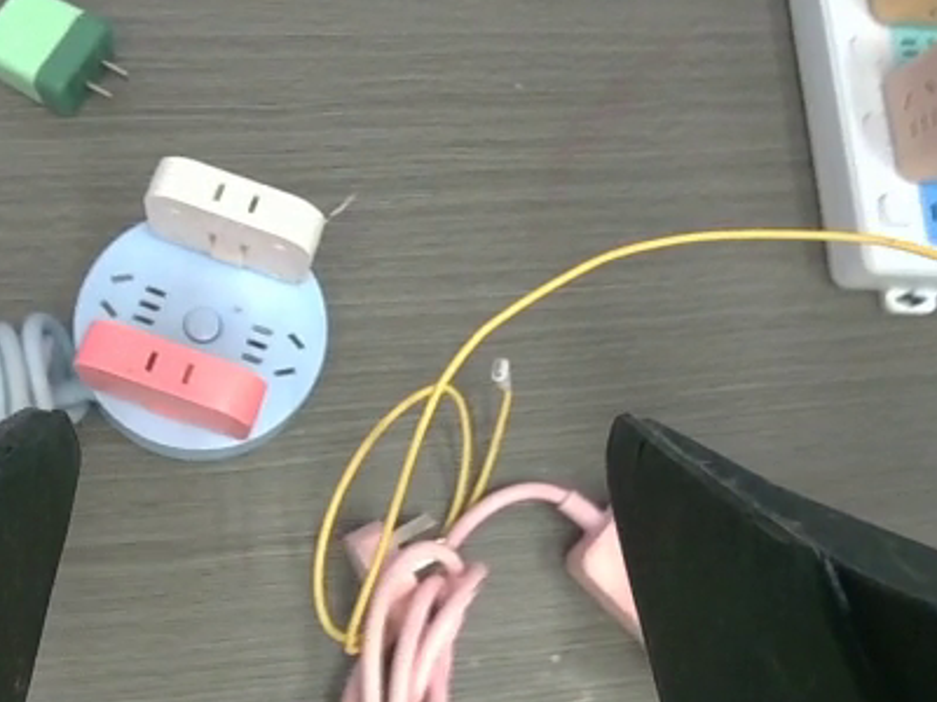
(1) Is the x-value of the green charger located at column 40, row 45 larger than that of the white adapter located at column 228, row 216 in the image?
(a) yes
(b) no
Solution: b
(2) To drag a selection box from the center of the green charger to the center of the white adapter in top-origin pixel coordinates, would the y displacement be positive or negative?
(a) negative
(b) positive
Solution: b
(3) After rotating this photo by 360 degrees, is the green charger to the right or left of the white adapter?
(a) left
(b) right
Solution: a
